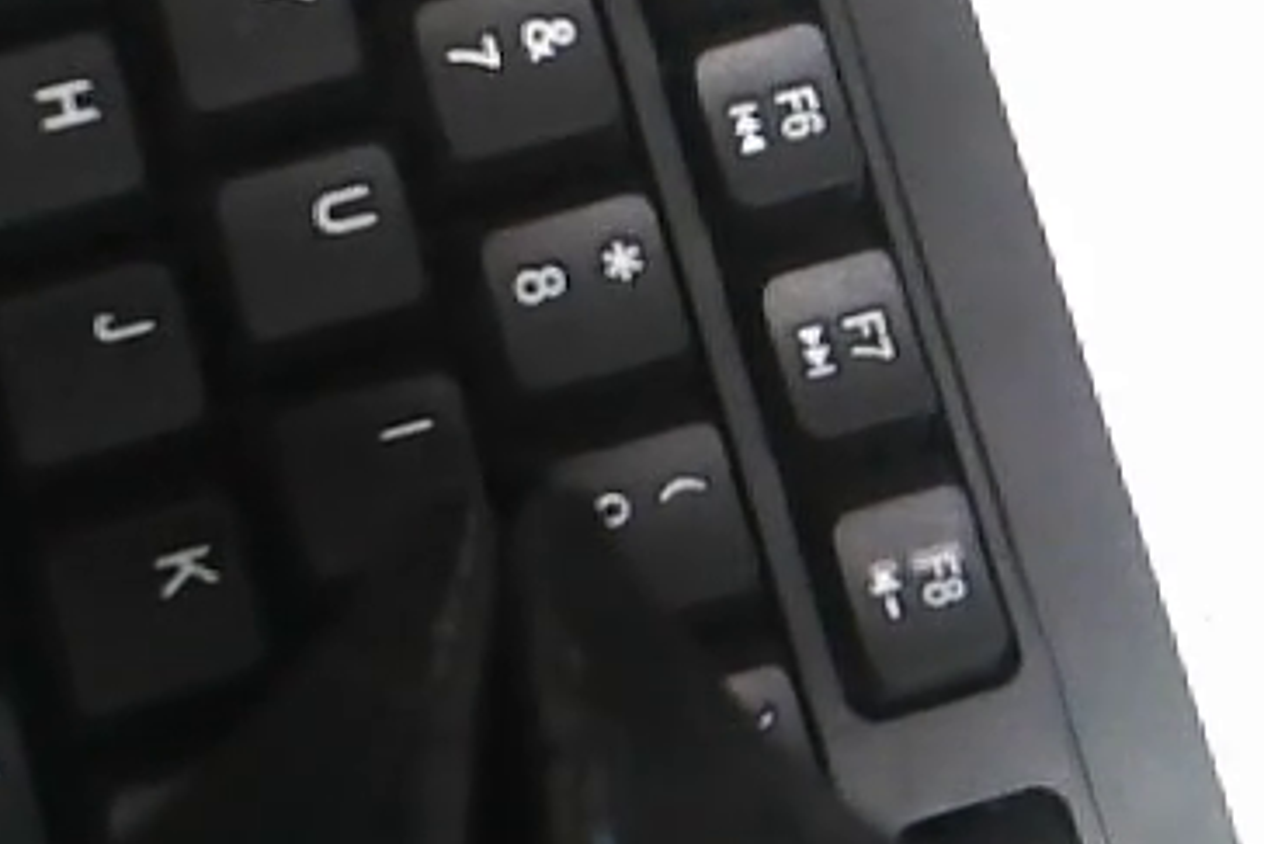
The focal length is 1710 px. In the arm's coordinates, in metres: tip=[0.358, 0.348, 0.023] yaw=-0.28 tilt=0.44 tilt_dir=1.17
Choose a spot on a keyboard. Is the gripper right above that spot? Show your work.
Keyboard: at (123, 32)
Going straight down, the gripper lands at: (488, 682)
Offset right in the picture: about -0.030 m
Offset up in the picture: about 0.051 m
Picture right, in the arm's axes = (cos(yaw), sin(yaw)) = (cos(-0.28), sin(-0.28)) = (0.961, -0.276)
Picture up, in the arm's axes = (-sin(yaw), cos(yaw)) = (0.276, 0.961)
Move = offset right * picture right + offset up * picture up = -0.030 * (0.961, -0.276) + 0.051 * (0.276, 0.961) = (-0.015, 0.057) m
Goal = tip + move = (0.358, 0.348) + (-0.015, 0.057) = (0.343, 0.405) m
Distance to move = sqrt((-0.015)^2 + 0.057^2) = 0.059 m
Lined up (within 0.02 m)? 0.059 >= 0.02, so no
